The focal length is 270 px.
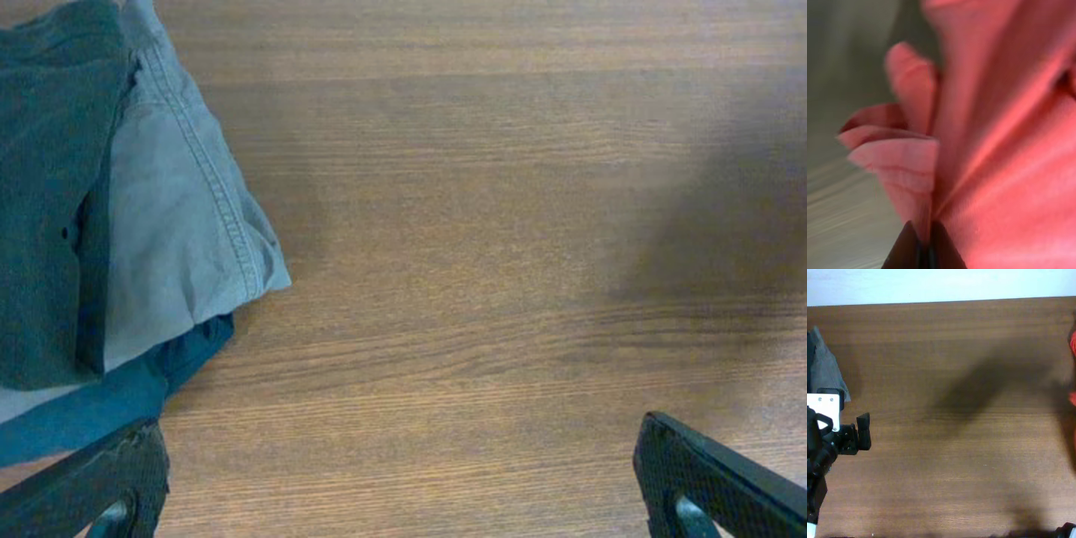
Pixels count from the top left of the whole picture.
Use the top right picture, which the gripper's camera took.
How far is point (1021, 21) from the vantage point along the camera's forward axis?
0.211 metres

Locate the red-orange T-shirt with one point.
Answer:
[1036, 178]

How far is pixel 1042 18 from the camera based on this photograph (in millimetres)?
207

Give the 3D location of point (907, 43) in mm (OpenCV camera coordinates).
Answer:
(-29, -76, 228)

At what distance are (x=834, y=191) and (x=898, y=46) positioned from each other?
0.463 feet

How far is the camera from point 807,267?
0.827 ft

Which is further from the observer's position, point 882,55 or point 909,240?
point 882,55

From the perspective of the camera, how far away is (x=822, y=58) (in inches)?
9.54

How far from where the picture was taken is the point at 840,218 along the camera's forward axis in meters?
0.244

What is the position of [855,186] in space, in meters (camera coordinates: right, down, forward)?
(-0.077, 0.047, 0.240)

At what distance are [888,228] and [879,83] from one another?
0.125 m

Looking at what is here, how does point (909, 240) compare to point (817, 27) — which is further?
point (817, 27)

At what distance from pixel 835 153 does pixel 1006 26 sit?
0.591 ft

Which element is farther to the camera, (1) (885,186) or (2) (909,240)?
(1) (885,186)

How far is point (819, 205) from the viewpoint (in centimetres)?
24.7

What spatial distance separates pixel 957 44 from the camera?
0.218m

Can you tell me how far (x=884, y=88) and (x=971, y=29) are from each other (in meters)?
0.086

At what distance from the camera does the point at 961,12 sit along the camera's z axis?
21.8 cm
